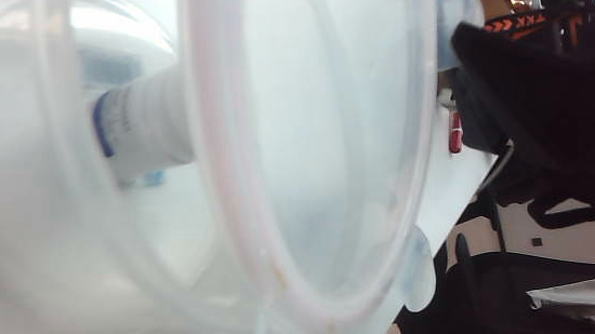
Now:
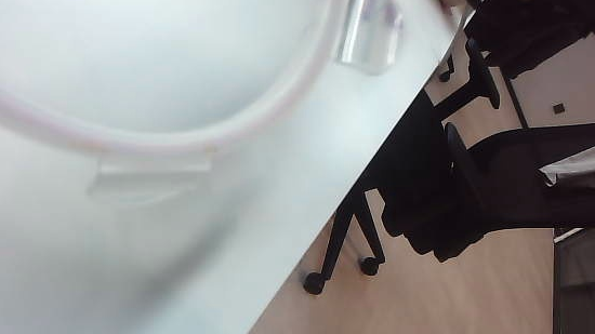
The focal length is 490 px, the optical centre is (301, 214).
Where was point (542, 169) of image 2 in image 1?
[529, 292]
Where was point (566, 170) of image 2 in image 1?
[550, 298]
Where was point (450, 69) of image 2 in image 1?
hidden
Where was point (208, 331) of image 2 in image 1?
out of view
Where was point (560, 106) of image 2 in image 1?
[539, 240]
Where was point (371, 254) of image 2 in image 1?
out of view
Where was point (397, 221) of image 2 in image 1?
hidden
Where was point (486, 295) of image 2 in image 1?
out of view
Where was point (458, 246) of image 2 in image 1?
out of view
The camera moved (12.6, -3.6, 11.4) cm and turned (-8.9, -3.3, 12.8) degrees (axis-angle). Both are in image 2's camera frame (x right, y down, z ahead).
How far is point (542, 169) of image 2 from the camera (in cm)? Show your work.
In image 1: (529, 292)
Lens distortion: small
With the camera's turn undone = (529, 292) rotated by (8.9, 3.3, -12.8) degrees = (566, 160)
Shift in x = 566 − 542 = 24 px
Pixels from centre = 566 − 301 = 265 px
Depth = (focal length × move right − pixels from centre × move ahead) ÷ shift = (490 × 12.6 − 265 × 11.4) ÷ 24 = (6174 − 3021) ÷ 24 = 3153 ÷ 24 = 131.4 cm
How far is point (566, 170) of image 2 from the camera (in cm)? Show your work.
In image 1: (550, 298)
Lens distortion: small
With the camera's turn undone = (550, 298) rotated by (8.9, 3.3, -12.8) degrees = (589, 161)
Shift in x = 589 − 566 = 23 px
Pixels from centre = 589 − 301 = 288 px
Depth = (focal length × move right − pixels from centre × move ahead) ÷ shift = (490 × 12.6 − 288 × 11.4) ÷ 23 = (6174 − 3283.2) ÷ 23 = 2890.8 ÷ 23 = 125.7 cm
